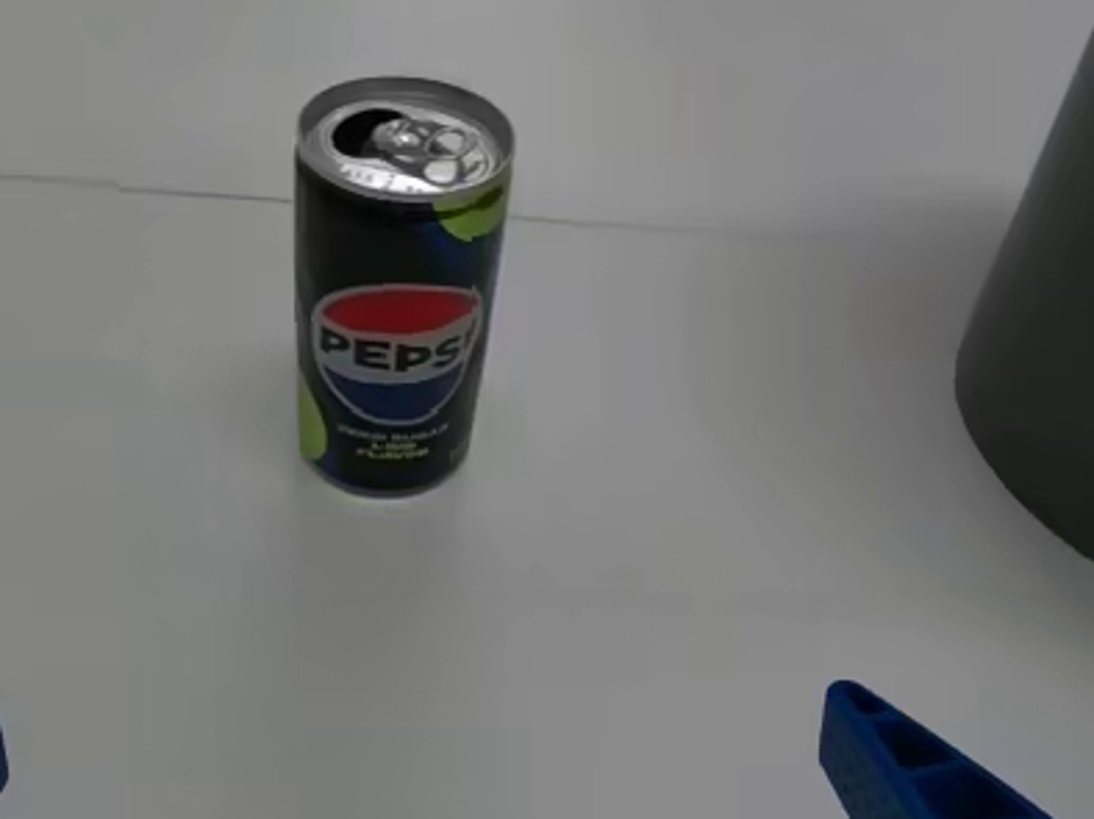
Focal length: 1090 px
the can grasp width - 4.8 cm
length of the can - 11.1 cm
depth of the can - 24.2 cm
